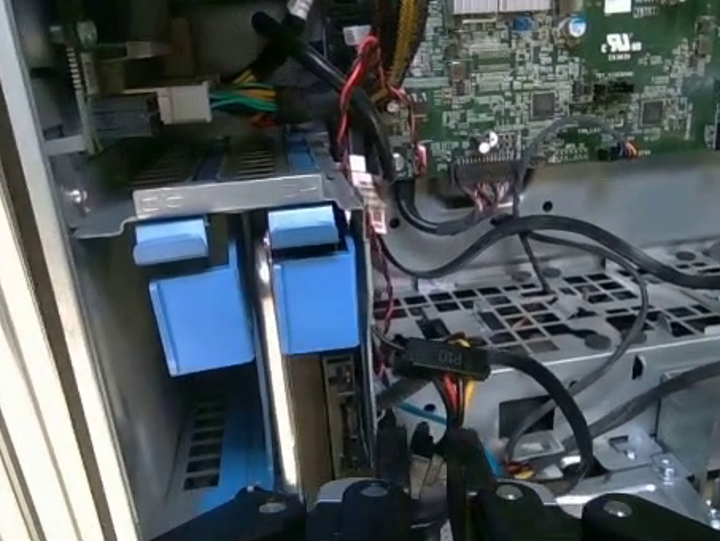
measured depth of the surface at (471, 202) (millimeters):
310
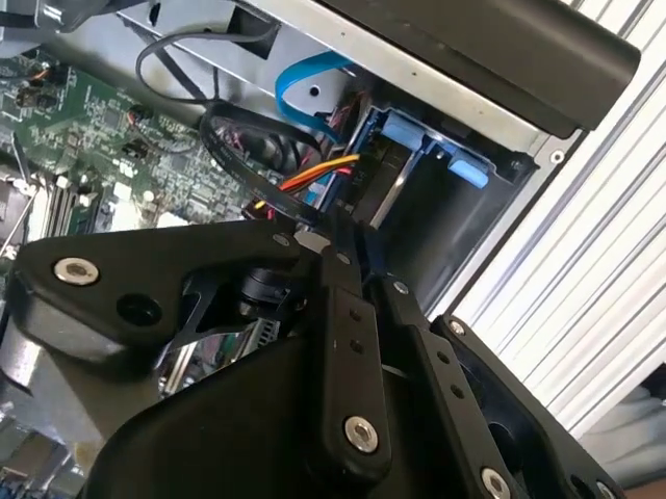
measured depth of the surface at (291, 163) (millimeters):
320
